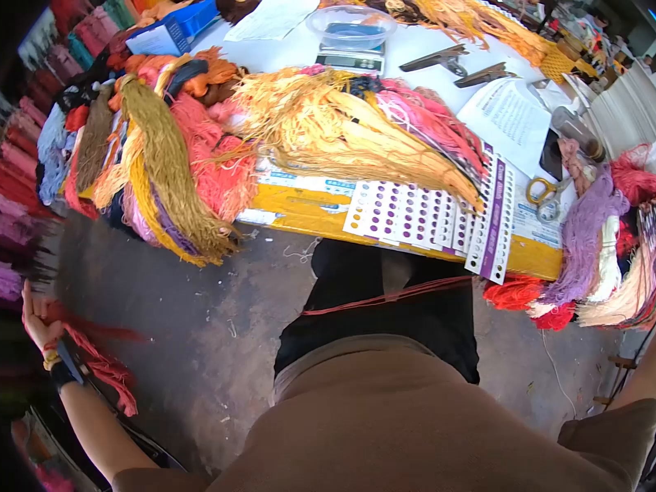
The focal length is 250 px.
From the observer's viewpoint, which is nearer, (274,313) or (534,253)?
(534,253)

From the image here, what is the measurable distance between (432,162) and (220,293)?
0.966 m

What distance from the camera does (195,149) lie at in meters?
0.356

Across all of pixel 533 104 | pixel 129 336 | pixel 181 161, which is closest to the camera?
pixel 181 161

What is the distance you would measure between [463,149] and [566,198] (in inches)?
12.37

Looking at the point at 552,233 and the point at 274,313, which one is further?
the point at 274,313

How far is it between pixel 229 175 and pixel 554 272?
622 mm

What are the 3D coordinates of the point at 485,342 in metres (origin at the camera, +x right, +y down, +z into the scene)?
(0.776, 0.484, 1.013)

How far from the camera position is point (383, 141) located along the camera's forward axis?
38.2 cm

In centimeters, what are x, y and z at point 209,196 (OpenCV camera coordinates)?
(-18.5, -7.6, 35.8)

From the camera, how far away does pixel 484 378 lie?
3.324 feet

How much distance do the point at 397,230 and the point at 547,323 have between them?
85.8 cm

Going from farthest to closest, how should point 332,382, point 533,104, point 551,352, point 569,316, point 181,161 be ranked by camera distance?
point 551,352
point 569,316
point 533,104
point 181,161
point 332,382

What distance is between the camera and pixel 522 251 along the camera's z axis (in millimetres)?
353

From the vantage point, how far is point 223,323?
0.975m

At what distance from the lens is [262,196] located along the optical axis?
1.296 ft

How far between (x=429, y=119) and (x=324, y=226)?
0.268m

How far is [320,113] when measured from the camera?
37.4 centimetres

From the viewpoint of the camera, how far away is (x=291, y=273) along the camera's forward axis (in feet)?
3.345

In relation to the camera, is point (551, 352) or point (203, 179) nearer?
point (203, 179)

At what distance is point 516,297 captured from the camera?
70.5 cm

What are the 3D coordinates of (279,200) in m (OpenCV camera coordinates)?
(-0.077, -0.072, 0.391)

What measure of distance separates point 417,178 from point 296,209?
198 millimetres
